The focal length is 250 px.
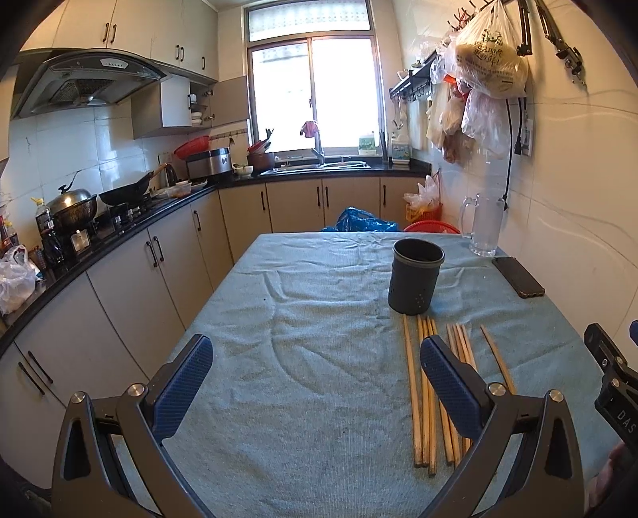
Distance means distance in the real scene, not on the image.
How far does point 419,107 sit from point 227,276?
1.602m

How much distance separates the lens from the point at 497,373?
24.1 cm

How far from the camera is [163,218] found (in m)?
1.018

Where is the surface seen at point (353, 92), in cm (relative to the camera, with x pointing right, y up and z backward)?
(30.8, 148.9, -170.7)

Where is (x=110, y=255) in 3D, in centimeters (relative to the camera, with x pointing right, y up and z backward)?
(-78.6, 3.8, -68.4)

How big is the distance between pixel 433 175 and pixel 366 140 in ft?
2.544

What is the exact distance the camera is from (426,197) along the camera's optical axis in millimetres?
1224

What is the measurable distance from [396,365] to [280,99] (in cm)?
223.9

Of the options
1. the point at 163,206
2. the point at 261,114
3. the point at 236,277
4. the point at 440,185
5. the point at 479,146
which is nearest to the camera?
the point at 236,277

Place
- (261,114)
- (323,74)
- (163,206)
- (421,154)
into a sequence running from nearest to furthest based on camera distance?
(163,206) → (421,154) → (323,74) → (261,114)

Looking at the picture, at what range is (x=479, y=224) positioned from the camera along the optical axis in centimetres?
52.0

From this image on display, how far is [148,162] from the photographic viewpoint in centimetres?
141.0

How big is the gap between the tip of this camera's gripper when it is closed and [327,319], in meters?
0.253

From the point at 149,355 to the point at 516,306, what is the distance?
130.1cm

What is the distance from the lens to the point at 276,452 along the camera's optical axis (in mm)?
192

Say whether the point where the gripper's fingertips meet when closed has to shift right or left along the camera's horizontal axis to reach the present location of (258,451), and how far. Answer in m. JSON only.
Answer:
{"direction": "left", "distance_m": 0.059}

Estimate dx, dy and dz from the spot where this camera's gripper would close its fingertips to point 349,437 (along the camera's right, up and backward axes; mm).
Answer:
(33, -142, -75)

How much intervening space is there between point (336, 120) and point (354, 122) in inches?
6.23

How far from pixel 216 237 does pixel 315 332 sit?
4.673ft

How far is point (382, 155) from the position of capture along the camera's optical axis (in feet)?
5.806

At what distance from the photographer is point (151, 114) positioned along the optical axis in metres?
1.110

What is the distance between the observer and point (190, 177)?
150.7cm

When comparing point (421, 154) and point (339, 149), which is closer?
point (421, 154)

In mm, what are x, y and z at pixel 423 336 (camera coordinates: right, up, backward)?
(155, -103, -324)

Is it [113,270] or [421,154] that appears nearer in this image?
[113,270]

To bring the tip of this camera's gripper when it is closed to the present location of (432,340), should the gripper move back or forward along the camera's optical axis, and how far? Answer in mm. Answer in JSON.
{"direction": "back", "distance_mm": 31}
